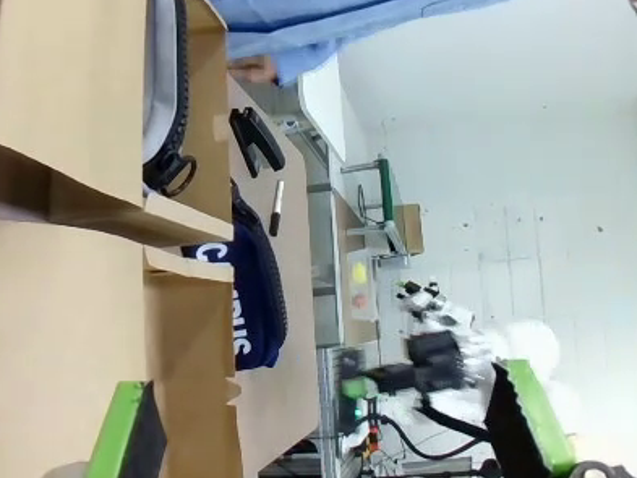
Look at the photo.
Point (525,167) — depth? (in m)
3.540 m

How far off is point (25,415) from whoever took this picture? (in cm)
27.2 cm

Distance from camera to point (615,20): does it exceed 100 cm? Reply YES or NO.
YES

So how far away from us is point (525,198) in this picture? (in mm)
3510 mm

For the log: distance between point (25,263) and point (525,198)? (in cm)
354.3 cm

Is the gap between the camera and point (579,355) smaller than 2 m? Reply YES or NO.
NO

